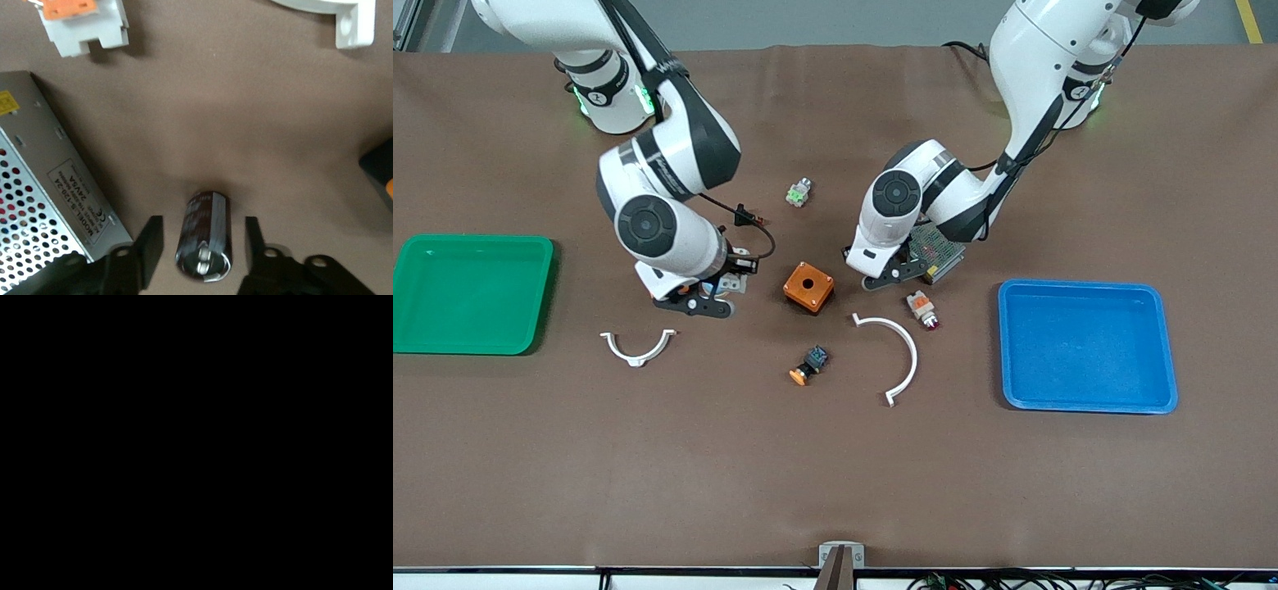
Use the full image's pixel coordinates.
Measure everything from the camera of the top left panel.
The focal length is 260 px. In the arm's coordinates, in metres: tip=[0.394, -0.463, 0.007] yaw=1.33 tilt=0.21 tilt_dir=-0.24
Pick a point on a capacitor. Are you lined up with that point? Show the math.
Capacitor: at (204, 236)
Where the gripper would land: (202, 240)
Gap right in the picture ≈ 0.003 m
Gap up in the picture ≈ 0.023 m
Picture right, in the arm's axes = (cos(yaw), sin(yaw)) = (cos(1.33), sin(1.33)) = (0.238, 0.971)
Picture up, in the arm's axes = (-sin(yaw), cos(yaw)) = (-0.971, 0.238)
Move = gap right × picture right + gap up × picture up = 0.003 × (0.238, 0.971) + 0.023 × (-0.971, 0.238) = (-0.022, 0.008) m
New position = tip + move = (0.394, -0.463) + (-0.022, 0.008) = (0.372, -0.455) m
Length of the move = √((-0.022)² + 0.008²) = 0.023 m
Lined up (within 0.02 m)? 0.023 ≥ 0.02, so no
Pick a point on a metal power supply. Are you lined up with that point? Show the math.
Metal power supply: at (41, 192)
Where the gripper would land: (202, 240)
Gap right in the picture ≈ -0.077 m
Gap up in the picture ≈ 0.047 m
Picture right, in the arm's axes = (cos(yaw), sin(yaw)) = (cos(1.33), sin(1.33)) = (0.238, 0.971)
Picture up, in the arm's axes = (-sin(yaw), cos(yaw)) = (-0.971, 0.238)
Move = gap right × picture right + gap up × picture up = -0.077 × (0.238, 0.971) + 0.047 × (-0.971, 0.238) = (-0.064, -0.064) m
New position = tip + move = (0.394, -0.463) + (-0.064, -0.064) = (0.330, -0.527) m
Length of the move = √((-0.064)² + (-0.064)²) = 0.091 m
Lined up (within 0.02 m)? 0.091 ≥ 0.02, so no
